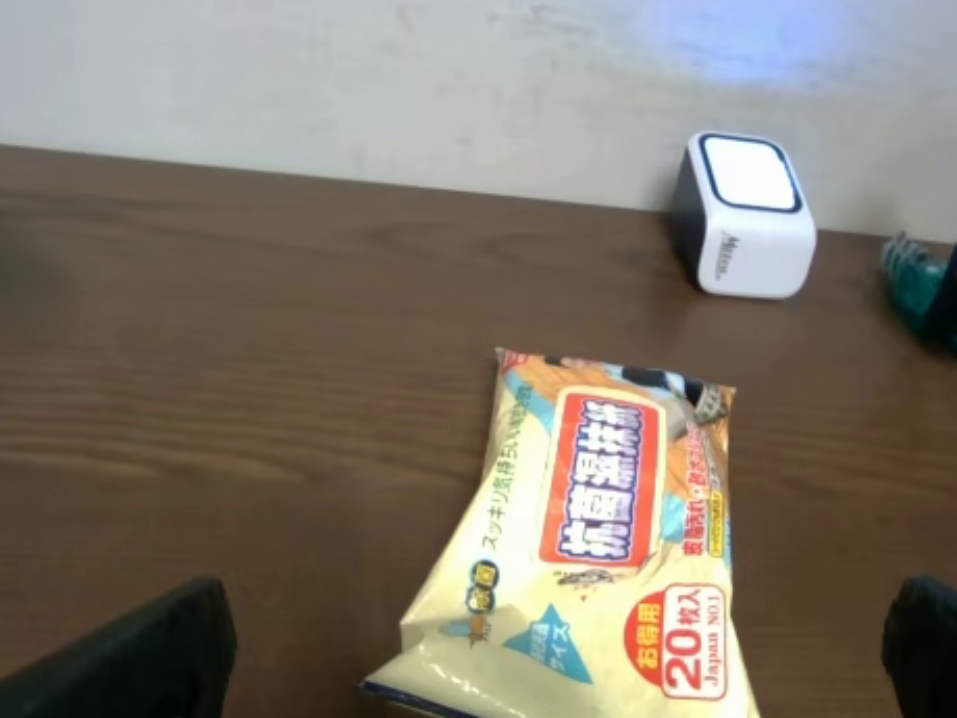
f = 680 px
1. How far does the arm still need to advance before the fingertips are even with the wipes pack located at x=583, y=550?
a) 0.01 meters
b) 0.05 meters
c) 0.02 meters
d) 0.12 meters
d)
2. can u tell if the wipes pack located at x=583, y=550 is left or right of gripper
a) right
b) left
a)
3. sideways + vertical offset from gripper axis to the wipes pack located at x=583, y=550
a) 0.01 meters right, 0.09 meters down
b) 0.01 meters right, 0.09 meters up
a)
